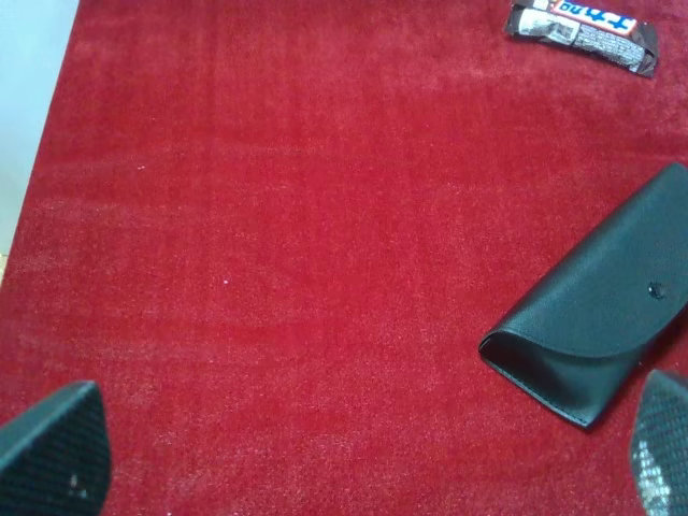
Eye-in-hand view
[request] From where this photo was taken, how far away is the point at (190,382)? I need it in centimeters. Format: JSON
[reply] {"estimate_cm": 37}
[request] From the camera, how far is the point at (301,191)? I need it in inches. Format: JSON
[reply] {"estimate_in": 18}
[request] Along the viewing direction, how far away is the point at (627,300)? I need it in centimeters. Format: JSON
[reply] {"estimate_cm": 37}
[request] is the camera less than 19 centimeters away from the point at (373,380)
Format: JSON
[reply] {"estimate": false}
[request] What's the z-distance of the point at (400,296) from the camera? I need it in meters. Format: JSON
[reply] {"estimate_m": 0.40}
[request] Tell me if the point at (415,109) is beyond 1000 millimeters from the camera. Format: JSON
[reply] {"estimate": false}
